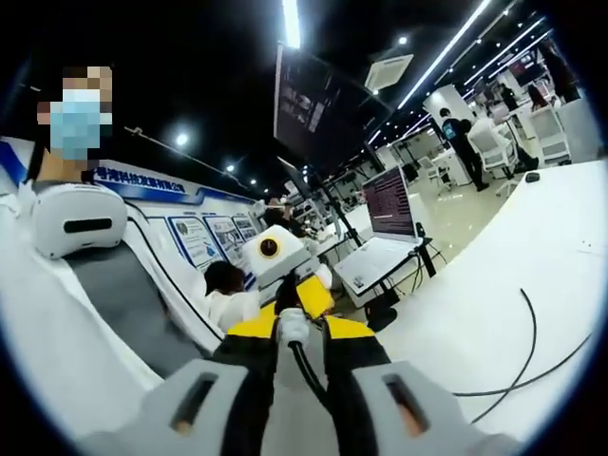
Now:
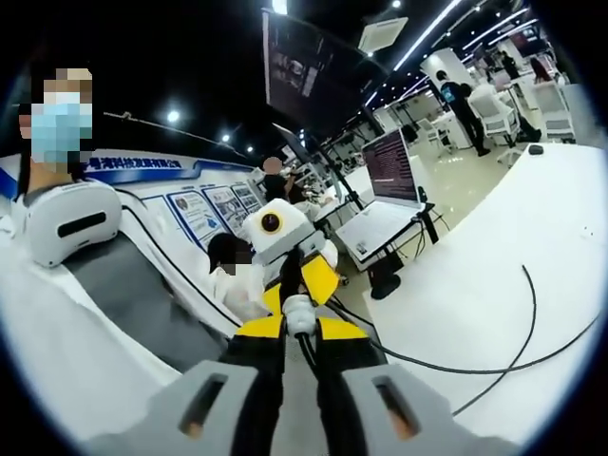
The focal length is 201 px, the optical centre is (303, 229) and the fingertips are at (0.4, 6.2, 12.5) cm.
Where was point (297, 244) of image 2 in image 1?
[294, 269]
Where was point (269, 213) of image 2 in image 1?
[268, 238]
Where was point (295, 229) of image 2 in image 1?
[292, 254]
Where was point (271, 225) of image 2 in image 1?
[269, 250]
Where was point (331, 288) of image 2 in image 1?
[325, 306]
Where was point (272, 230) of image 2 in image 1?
[270, 254]
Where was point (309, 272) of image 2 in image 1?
[302, 289]
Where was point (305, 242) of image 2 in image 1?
[301, 267]
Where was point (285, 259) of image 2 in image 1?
[281, 283]
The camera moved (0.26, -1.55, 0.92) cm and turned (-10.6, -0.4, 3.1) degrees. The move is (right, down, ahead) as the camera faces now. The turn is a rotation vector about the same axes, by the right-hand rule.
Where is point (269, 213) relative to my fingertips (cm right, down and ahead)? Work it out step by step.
Same point in image 1: (268, 238)
Lens distortion: too large to triangulate
Estimated depth ≈ 24.1 cm
Right of the camera = (x - centre x) * depth / focal length = (269 - 303) * 24.1 / 201 = -4.1 cm
Down from the camera = (y - centre y) * depth / focal length = (213 - 229) * 24.1 / 201 = -1.9 cm
From the fingertips = (right, down, depth) - fingertips = (-4.1, -1.9, 24.1) - (0.4, 6.2, 12.5) = (-4.5, -8.1, 11.6) cm
Between the fingers? no
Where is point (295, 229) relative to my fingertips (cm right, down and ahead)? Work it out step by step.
Same point in image 1: (292, 254)
Lens distortion: small
Without the rotation = (292, 254) rotated by (10.6, 0.4, -3.1) degrees = (294, 217)
Shift in y = 217 - 229 = -12 px
Pixels from centre = 217 - 229 = -12 px
Depth = (focal length * move down - pixels from centre * move ahead) / shift = (201 * (-1.55) - (-12) * 0.92) / (-12) = (-311.55 - (-11.04)) / (-12) = -300.51 / (-12) = 25.0 cm
Right of the camera = (x - centre x) * depth / focal length = (295 - 303) * 25.0 / 201 = -1.0 cm
Down from the camera = (y - centre y) * depth / focal length = (229 - 229) * 25.0 / 201 = 0.0 cm
From the fingertips = (right, down, depth) - fingertips = (-1.0, 0.0, 25.0) - (0.4, 6.2, 12.5) = (-1.4, -6.2, 12.5) cm
Between the fingers? no
